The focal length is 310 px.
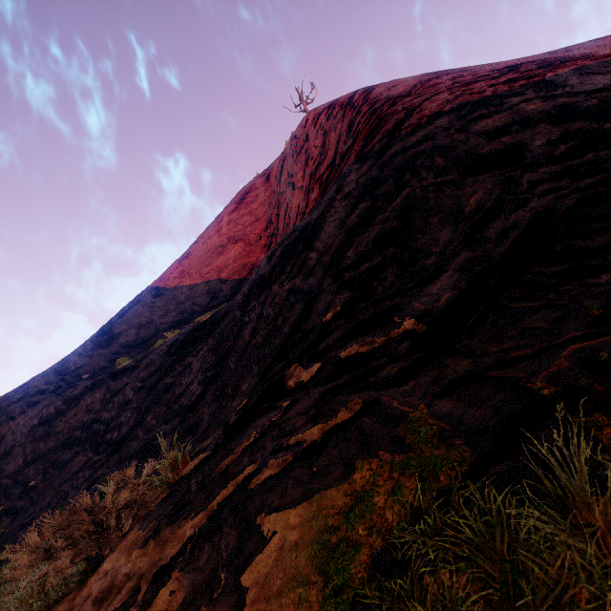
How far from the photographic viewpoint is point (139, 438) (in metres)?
7.04

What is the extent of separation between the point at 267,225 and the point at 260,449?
1183 cm

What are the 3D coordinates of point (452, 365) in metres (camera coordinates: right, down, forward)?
(0.86, 0.35, 1.78)

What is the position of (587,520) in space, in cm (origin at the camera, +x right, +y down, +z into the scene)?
(80, 61, 86)

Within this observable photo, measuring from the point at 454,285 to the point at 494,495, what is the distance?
5.82ft

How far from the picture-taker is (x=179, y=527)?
218 cm

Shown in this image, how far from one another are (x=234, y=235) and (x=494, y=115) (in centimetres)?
1174

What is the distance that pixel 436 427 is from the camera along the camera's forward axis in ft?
4.73

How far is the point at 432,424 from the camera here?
147 cm

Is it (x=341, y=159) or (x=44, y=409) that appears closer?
(x=341, y=159)

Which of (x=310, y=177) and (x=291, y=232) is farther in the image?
(x=310, y=177)

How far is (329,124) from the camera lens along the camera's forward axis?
9641 mm

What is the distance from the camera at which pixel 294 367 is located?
346 cm

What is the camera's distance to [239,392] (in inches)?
186

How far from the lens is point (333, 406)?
2.19m

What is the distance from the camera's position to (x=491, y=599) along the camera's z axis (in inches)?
32.5

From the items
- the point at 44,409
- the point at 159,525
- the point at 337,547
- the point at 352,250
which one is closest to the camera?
the point at 337,547

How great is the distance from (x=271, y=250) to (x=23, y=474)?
10.3m

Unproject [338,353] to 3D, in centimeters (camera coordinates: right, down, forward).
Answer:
(31, 46, 290)

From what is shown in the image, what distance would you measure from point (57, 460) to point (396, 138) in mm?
12201

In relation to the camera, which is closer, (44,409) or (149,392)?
(149,392)

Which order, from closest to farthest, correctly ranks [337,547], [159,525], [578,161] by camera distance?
[337,547]
[159,525]
[578,161]

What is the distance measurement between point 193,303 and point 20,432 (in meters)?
7.45
